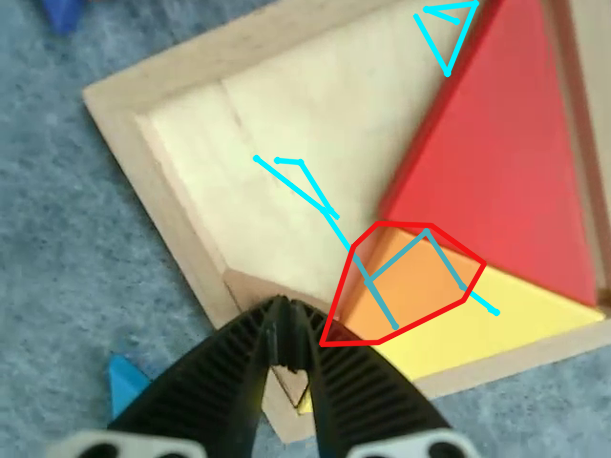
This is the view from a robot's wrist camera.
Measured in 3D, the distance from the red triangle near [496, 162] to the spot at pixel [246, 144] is 6.2 centimeters.
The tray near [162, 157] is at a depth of 10.7 centimeters.
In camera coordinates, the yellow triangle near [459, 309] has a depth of 12.0 centimeters.
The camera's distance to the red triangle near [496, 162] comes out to 10.5 centimeters.
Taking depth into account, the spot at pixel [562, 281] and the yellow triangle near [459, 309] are 2.8 centimeters apart.
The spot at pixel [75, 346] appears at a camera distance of 13.3 centimeters.
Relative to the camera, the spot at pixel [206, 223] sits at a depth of 11.7 centimeters.
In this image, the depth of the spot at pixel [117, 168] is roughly 11.4 centimeters.
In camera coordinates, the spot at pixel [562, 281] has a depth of 11.7 centimeters.
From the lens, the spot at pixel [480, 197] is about 10.8 centimeters away.
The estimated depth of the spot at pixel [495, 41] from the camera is 9.6 centimeters.
